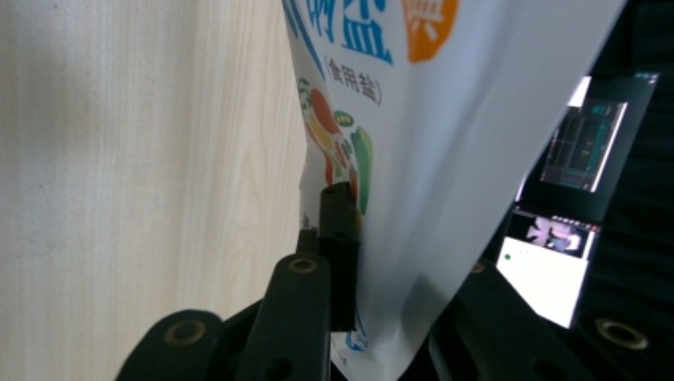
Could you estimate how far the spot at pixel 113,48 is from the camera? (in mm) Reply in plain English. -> Along the camera's viewing axis, the spot at pixel 113,48 is 157 mm out.
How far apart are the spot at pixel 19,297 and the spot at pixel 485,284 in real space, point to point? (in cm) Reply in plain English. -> The vector from the spot at pixel 19,297 to the spot at pixel 485,284 has a length of 18.8 cm.
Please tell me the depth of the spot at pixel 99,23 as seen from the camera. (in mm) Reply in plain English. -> The estimated depth of the spot at pixel 99,23 from the camera is 150 mm.
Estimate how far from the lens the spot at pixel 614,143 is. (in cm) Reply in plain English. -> Seen from the camera, the spot at pixel 614,143 lies at a depth of 145.4 cm.
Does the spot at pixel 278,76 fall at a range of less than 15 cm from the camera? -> No.
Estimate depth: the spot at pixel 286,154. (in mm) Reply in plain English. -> In camera coordinates, the spot at pixel 286,154 has a depth of 299 mm.
